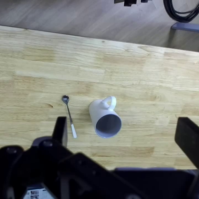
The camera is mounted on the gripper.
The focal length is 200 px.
Can you tell how far point [108, 184] is from the camera, in inches?

Roughly 3.0 inches.

camera to the white mug @ [97, 112] distance pls
Give it in inches.

I'd estimate 24.5 inches.

Is point [32, 8] or is the spoon @ [73, 131] the farther one from the camera?

That's point [32, 8].

Please compare point [105, 71] and point [185, 10] and say which is nearer to the camera.

Should be point [105, 71].

Range to point [15, 137], in inches?

27.0 inches from the camera.

Compute the depth of point [171, 180] in camera coordinates. Give it in inches.

About 3.6 inches.

Camera-to-point [164, 125] range, in inches?

Close to 32.4 inches.

